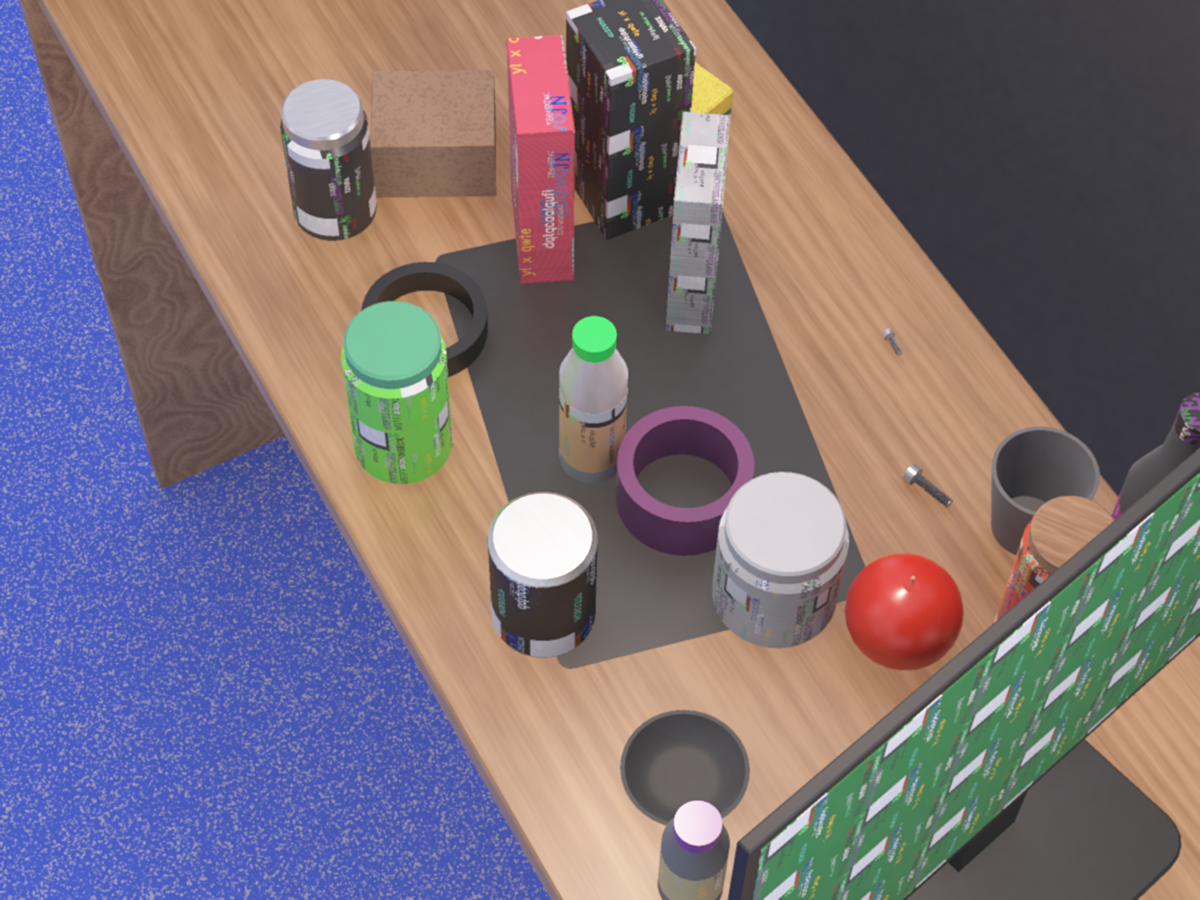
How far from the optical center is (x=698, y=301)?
1714 millimetres

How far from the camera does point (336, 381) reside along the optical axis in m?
1.720

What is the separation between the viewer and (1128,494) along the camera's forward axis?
59.54 inches

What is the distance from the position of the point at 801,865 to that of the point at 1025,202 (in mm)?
1103

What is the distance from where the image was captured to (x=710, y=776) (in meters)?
1.544

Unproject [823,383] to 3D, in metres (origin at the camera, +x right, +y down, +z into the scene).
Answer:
(0.170, -0.051, 1.726)

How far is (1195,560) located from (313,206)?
0.761 meters

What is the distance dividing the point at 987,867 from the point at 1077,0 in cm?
76.4

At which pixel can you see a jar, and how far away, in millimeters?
(397,392), 1569 millimeters

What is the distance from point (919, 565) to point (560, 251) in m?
0.388

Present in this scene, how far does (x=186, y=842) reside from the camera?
2.405m

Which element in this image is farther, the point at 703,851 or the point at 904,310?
the point at 904,310

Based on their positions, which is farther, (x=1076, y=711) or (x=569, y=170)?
(x=569, y=170)

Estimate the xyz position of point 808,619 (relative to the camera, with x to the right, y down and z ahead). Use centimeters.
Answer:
(14.4, 11.7, 156.8)

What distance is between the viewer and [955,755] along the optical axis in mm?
1209

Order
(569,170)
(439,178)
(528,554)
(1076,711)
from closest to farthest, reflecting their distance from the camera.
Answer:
(1076,711)
(528,554)
(569,170)
(439,178)

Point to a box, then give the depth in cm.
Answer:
[697,221], 163.3 cm

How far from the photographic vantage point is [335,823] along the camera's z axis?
7.935 feet

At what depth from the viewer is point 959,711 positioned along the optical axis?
114.7 centimetres
